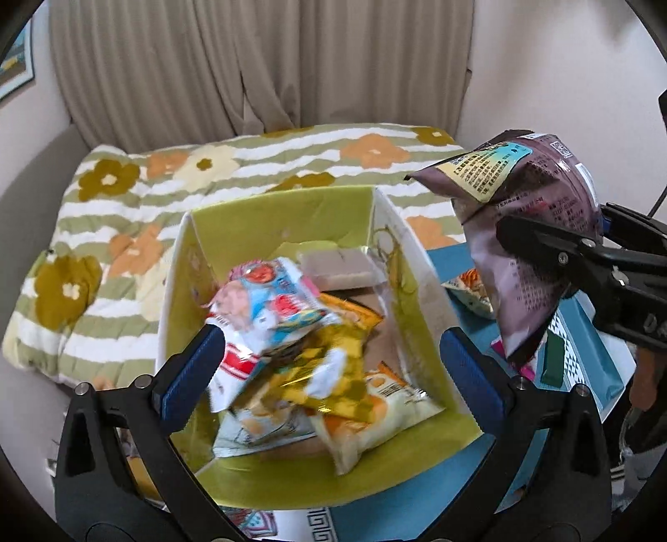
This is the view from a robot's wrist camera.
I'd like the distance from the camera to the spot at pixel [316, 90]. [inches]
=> The spot at pixel [316, 90] sits about 42.5 inches away.
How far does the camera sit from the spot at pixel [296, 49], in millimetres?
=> 864 millimetres or so.
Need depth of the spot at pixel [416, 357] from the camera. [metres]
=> Estimated at 0.284 metres.
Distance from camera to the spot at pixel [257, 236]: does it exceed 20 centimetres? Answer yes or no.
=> Yes.
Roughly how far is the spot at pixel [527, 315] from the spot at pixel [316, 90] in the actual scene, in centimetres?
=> My estimate is 131.3 centimetres.
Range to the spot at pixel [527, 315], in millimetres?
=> Estimated at 110 millimetres.
